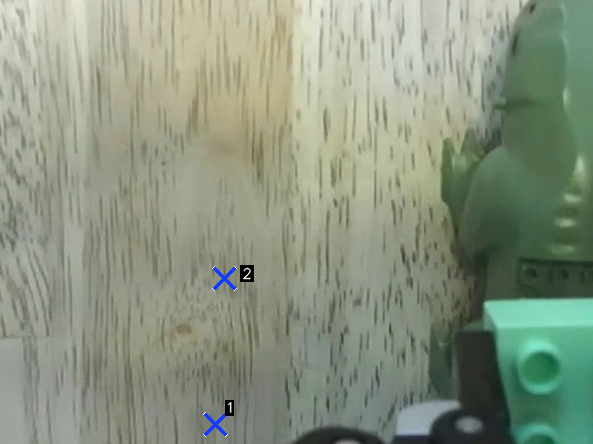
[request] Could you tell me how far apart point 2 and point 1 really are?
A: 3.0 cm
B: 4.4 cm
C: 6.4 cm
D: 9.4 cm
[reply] B: 4.4 cm
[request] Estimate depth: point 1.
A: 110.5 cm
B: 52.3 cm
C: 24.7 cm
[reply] C: 24.7 cm
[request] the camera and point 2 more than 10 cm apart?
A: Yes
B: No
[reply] A: Yes
